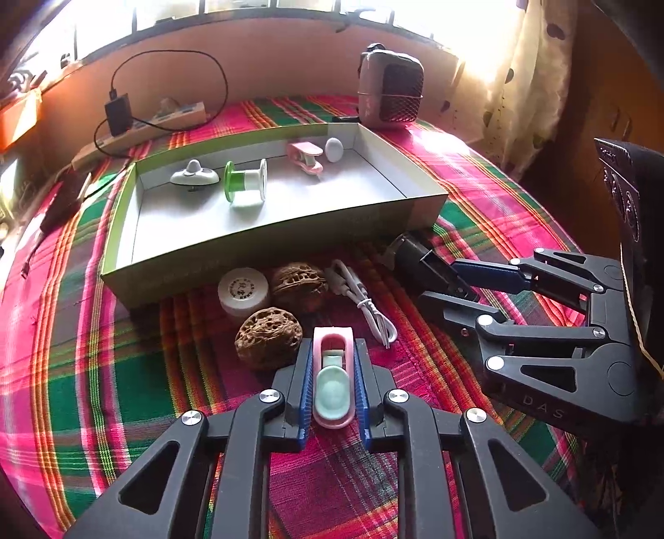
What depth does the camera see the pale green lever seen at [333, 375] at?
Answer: 4.0 in
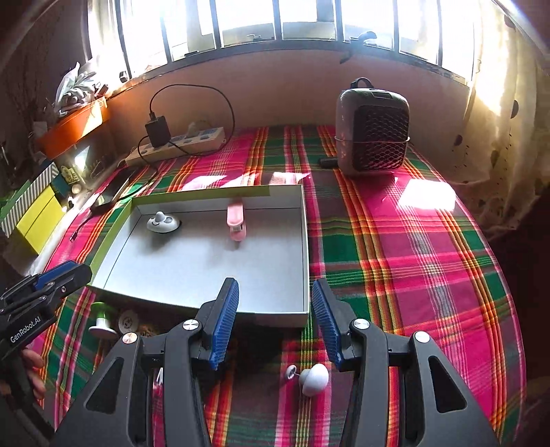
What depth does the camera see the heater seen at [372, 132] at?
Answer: 9.3 in
